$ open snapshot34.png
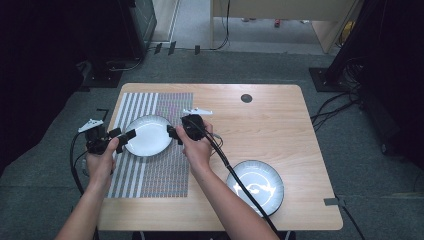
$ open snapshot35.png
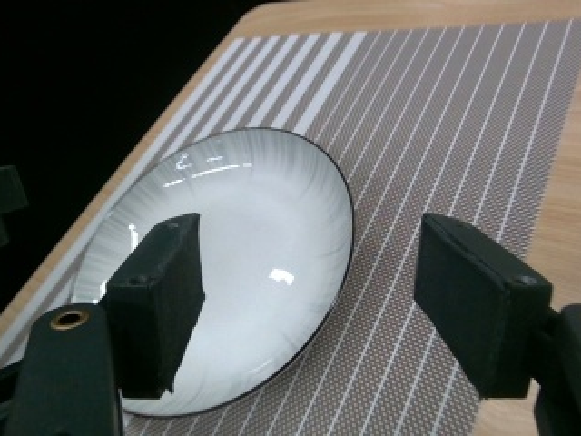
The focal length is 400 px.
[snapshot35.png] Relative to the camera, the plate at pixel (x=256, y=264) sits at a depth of 231 mm.
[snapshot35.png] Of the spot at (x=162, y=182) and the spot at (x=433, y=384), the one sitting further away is the spot at (x=162, y=182).
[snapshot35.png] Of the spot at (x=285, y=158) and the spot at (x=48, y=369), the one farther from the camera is the spot at (x=285, y=158).
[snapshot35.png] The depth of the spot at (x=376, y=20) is 331 mm.
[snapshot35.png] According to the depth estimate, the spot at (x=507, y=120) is 228 mm from the camera.
